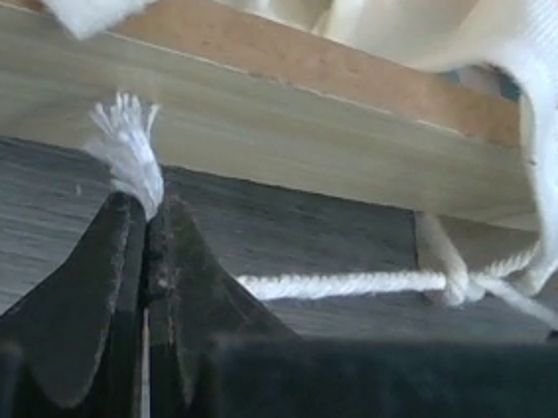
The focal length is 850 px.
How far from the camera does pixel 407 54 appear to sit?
7.84 inches

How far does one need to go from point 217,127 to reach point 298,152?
0.03 meters

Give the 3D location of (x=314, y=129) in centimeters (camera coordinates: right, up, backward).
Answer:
(0.7, 1.7, -18.2)

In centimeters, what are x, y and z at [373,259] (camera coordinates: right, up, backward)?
(3.7, -1.9, -35.6)

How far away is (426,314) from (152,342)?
0.30m

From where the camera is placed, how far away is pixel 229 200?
307mm

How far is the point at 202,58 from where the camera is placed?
0.481 feet

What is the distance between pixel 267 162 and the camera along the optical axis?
0.654 ft

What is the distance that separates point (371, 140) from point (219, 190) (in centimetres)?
11.9

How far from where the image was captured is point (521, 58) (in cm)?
19.2

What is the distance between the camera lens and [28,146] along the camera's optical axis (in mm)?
252

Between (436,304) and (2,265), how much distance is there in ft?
0.67

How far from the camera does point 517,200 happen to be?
0.25 metres

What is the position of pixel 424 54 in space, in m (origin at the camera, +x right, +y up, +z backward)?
(0.033, 0.036, -0.200)

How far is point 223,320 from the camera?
0.09 m

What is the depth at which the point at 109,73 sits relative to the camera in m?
0.15
